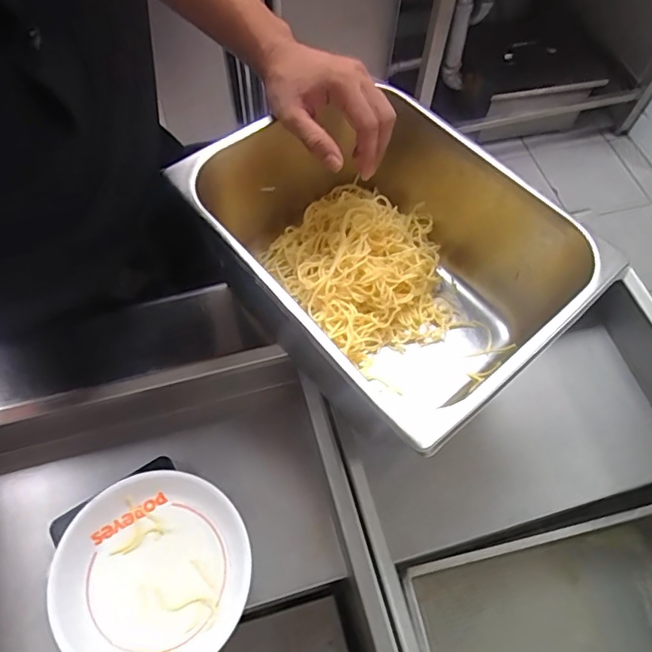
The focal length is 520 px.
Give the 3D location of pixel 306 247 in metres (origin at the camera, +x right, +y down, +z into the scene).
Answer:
(-0.021, -0.086, 0.566)

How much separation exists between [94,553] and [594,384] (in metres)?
0.57

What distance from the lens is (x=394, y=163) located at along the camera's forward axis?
1.969 feet

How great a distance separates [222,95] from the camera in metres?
1.44

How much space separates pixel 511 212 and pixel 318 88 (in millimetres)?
213

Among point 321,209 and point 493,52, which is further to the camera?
point 493,52

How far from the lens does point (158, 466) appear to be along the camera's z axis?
534 mm

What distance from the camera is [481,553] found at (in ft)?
1.83

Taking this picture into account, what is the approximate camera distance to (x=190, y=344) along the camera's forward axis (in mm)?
563

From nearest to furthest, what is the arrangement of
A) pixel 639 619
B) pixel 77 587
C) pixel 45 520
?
pixel 77 587 < pixel 45 520 < pixel 639 619

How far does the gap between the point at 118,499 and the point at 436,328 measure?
0.36m

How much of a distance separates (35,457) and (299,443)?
292 mm

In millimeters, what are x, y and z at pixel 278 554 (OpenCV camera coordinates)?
(-50, 240, 544)

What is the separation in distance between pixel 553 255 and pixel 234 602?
0.43 metres

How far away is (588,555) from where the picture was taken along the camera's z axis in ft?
2.19

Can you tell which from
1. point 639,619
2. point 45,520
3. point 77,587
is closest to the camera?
point 77,587

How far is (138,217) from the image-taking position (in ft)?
1.57

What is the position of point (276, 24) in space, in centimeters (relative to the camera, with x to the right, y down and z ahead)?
(-4.5, -27.3, 46.9)

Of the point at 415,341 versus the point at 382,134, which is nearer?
the point at 382,134

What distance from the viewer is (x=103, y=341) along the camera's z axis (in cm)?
53.8

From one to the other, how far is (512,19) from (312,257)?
5.424 feet

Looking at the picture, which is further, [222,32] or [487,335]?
[487,335]

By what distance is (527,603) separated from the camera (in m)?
0.65
